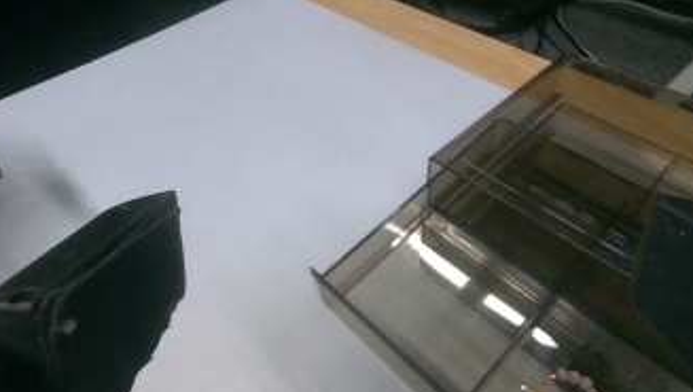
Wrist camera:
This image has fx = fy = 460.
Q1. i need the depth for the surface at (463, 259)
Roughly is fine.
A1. Around 257 mm.

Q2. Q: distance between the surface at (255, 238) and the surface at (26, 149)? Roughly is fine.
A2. The distance is about 250 mm.

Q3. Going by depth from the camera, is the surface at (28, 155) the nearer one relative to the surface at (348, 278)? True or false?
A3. false

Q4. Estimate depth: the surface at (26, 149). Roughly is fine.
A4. The surface at (26, 149) sits about 420 mm away.

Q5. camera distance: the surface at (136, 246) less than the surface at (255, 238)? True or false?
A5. true

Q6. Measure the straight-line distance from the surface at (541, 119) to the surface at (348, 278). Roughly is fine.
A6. 171 mm or so.

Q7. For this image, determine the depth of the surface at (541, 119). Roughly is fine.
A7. Roughly 292 mm.

